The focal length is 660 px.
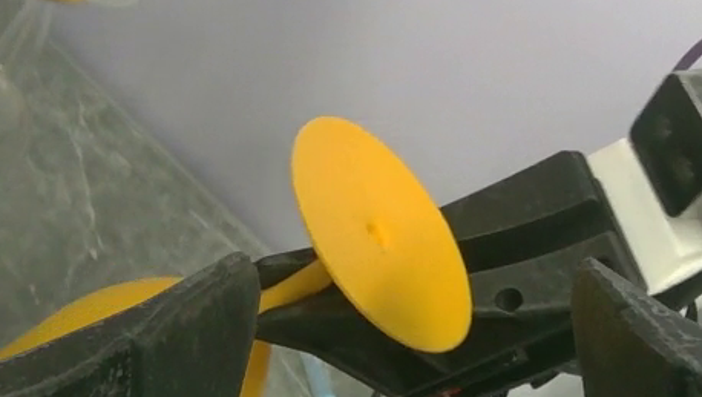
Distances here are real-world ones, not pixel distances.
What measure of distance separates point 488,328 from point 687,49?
1.895 feet

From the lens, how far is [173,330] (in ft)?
0.350

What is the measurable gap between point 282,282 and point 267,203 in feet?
2.288

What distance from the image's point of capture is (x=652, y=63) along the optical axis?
26.47 inches

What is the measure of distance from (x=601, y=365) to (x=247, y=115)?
2.554 feet

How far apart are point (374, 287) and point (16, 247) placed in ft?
1.813

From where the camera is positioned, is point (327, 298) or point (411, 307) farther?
point (327, 298)

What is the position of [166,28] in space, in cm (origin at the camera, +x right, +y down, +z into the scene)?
(-22.9, -21.5, 86.7)

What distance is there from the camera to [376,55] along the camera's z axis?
77.9 cm

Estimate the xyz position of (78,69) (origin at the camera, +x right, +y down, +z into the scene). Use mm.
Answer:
(-335, -161, 872)

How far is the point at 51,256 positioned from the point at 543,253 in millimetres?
538

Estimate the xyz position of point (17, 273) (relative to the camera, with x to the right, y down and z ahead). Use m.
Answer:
(-0.283, 0.064, 0.611)

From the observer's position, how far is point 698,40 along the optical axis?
649 millimetres

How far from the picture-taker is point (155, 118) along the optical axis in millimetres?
913

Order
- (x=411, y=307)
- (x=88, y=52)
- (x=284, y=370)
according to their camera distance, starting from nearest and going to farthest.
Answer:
(x=411, y=307) → (x=284, y=370) → (x=88, y=52)

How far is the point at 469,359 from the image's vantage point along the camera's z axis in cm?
22.3

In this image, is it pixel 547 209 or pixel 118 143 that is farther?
pixel 118 143

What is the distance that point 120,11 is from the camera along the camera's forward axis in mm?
884

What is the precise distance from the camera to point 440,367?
0.228 metres

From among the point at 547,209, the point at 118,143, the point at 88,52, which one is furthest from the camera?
the point at 88,52

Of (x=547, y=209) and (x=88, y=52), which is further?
(x=88, y=52)

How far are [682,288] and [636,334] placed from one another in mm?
154

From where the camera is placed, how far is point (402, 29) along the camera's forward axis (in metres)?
0.759
